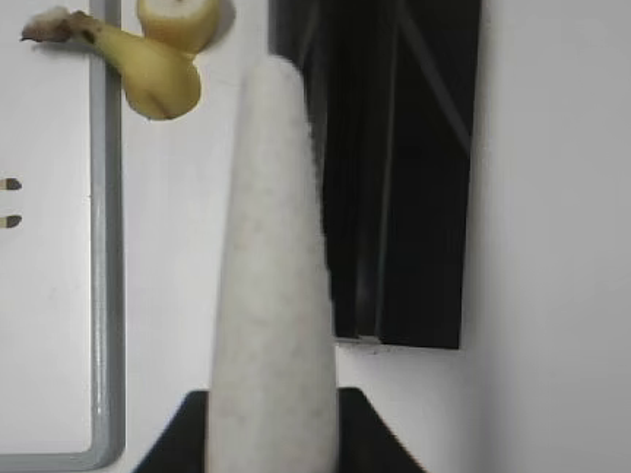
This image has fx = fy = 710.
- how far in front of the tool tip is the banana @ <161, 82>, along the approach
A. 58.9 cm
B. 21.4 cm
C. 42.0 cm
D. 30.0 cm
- B. 21.4 cm
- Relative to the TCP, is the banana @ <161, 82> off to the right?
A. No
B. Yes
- A. No
